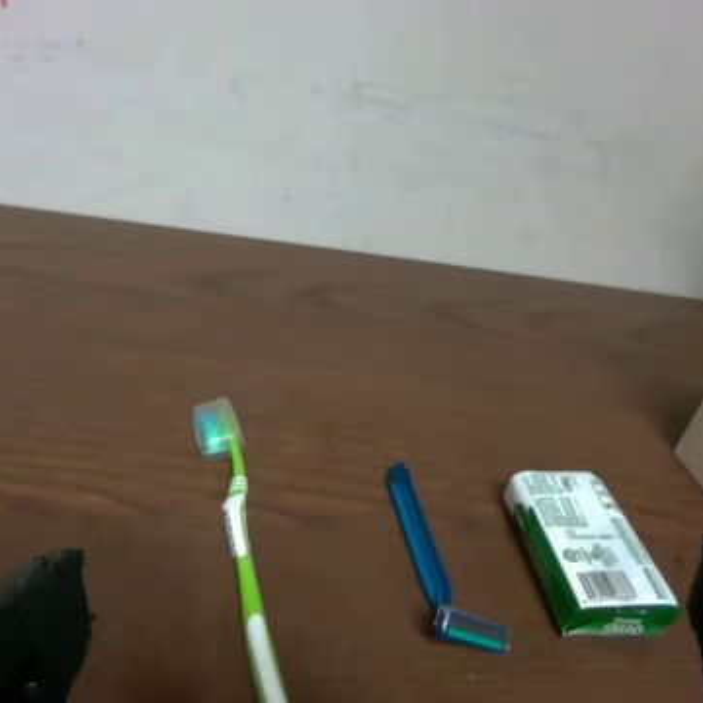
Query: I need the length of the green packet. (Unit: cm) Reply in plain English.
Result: At full length, the green packet measures close to 9.1 cm.
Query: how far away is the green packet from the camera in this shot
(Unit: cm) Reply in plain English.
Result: Measured from the camera, the green packet is 29.2 cm away.
